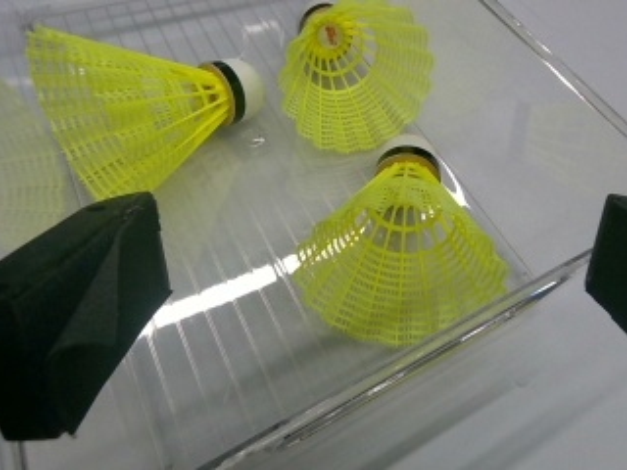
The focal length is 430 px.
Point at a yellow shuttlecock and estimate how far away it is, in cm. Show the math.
Position in the image: (355, 83)
Edge pixels: (281, 76), (428, 76)
Size in pixels = 428 - 281 = 147 px
Physical size: about 6.1 cm
Depth = focal length * physical size / size in pixels = 430 * 6.1 / 147 = 17.8 cm
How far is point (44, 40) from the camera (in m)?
0.13
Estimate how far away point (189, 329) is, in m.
0.15
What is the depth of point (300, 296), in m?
0.16
